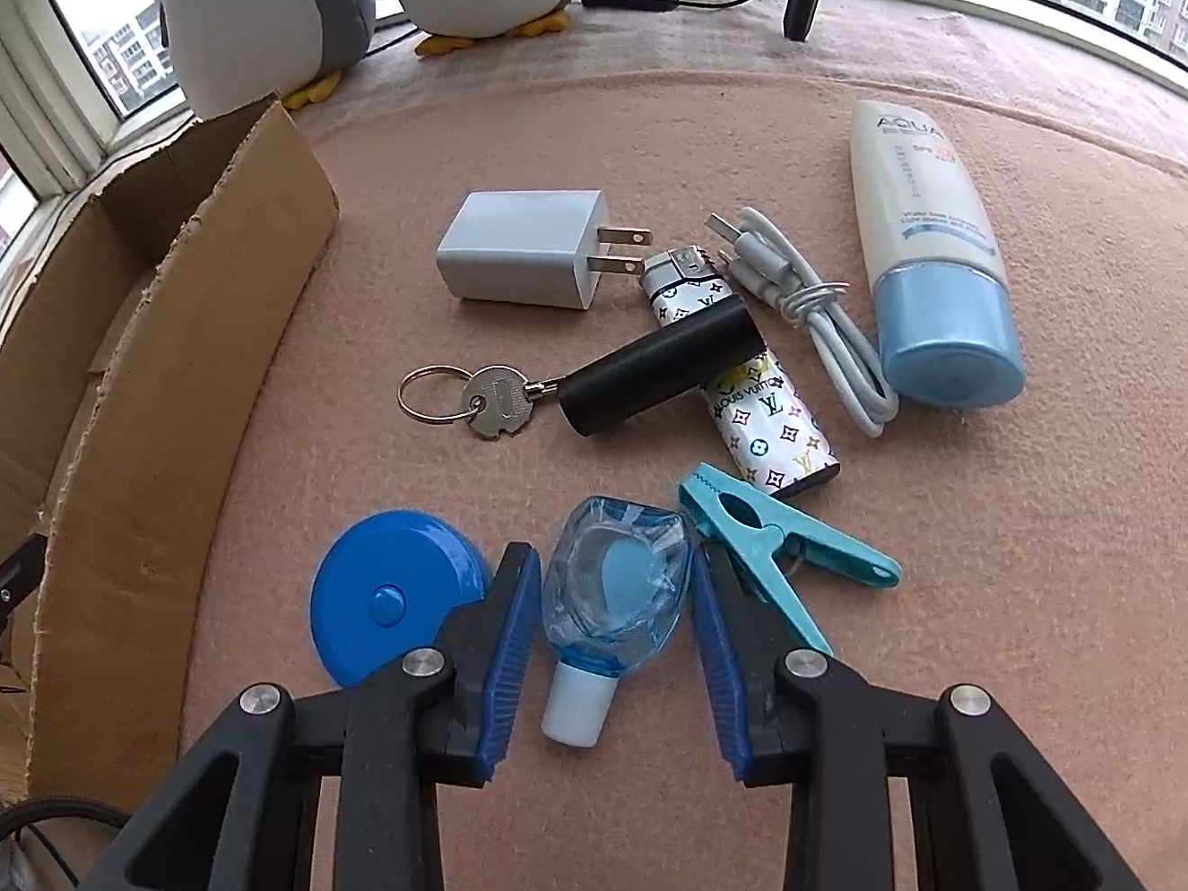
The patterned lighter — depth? 12.7cm
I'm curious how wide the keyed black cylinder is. 1.6cm
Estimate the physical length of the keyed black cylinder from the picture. 5.1cm
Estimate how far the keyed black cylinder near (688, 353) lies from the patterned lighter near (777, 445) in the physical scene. 3.1cm
